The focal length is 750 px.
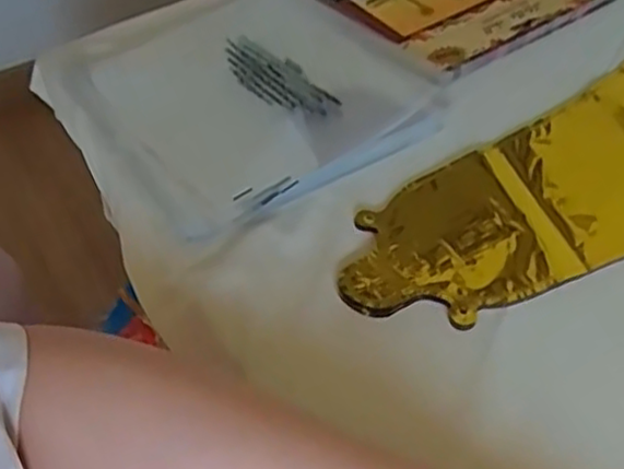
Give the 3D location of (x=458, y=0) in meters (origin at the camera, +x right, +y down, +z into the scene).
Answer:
(0.122, -0.194, 0.652)

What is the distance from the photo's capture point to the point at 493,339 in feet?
1.39

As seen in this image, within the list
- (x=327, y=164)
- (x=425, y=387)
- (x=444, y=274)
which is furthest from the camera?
(x=327, y=164)

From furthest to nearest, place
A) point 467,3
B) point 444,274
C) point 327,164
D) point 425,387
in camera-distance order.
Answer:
point 467,3
point 327,164
point 444,274
point 425,387

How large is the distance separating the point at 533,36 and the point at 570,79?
5.1cm

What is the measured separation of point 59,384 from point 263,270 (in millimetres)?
160

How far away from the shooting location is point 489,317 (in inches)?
17.02

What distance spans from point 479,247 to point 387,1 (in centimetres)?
28.5

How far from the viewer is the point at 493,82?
0.58 metres

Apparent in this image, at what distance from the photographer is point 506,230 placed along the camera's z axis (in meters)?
0.47

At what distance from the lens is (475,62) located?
0.59m

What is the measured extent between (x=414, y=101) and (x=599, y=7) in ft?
0.69

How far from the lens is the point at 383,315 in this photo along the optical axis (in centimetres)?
43.3

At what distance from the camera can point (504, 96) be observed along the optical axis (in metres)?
0.57

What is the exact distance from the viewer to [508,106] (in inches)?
22.45

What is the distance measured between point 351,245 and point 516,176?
0.412ft

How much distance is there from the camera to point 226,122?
552mm

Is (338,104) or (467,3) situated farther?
(467,3)

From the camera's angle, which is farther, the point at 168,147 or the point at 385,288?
the point at 168,147

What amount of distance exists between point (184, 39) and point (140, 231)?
0.21 metres

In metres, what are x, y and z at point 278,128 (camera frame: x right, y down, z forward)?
(-0.024, -0.074, 0.540)

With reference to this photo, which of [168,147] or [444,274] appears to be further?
[168,147]

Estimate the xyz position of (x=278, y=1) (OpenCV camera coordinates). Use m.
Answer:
(-0.029, -0.194, 0.651)
